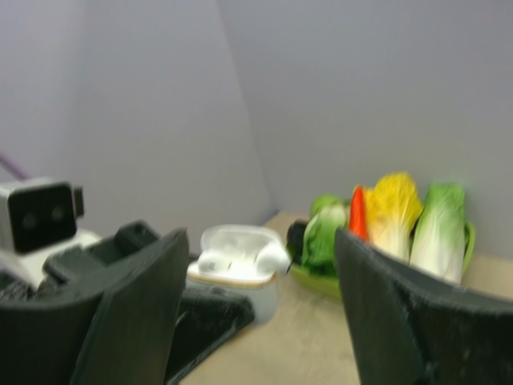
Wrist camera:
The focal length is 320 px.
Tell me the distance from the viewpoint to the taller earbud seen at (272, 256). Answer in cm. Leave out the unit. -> 16
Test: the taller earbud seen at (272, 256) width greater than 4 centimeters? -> No.
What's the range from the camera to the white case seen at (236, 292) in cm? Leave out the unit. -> 16
